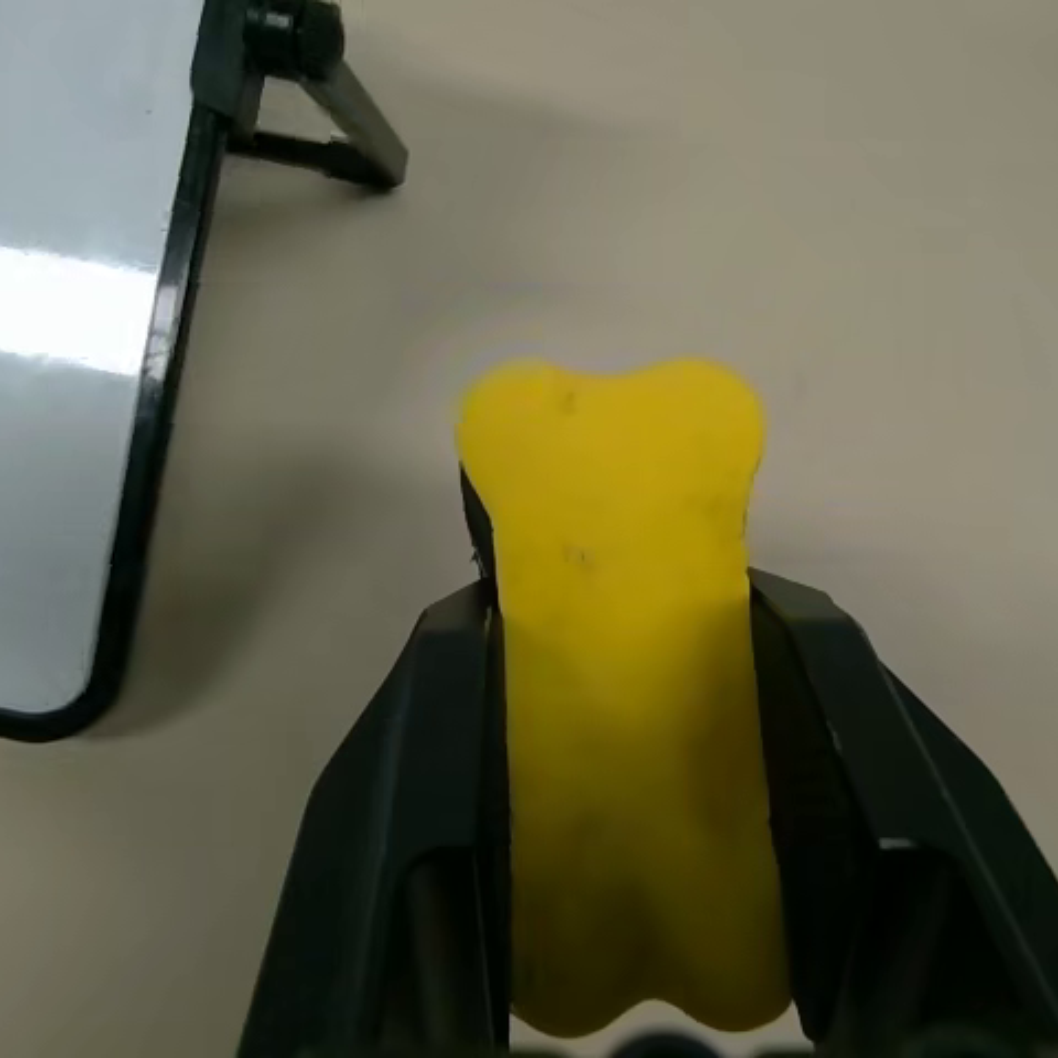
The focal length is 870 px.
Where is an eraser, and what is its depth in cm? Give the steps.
Position in the image: (627, 684)
Edge pixels: (608, 376), (635, 1003)
Apparent size = √((635 - 608)² + (1003 - 376)²) = 628 px
Physical size ≈ 6.1 cm
Depth = focal length × physical size / apparent size = 870 × 6.1 / 628 = 8.5 cm
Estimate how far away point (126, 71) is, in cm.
12.2
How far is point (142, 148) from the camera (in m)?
0.122
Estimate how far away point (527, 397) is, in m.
0.094
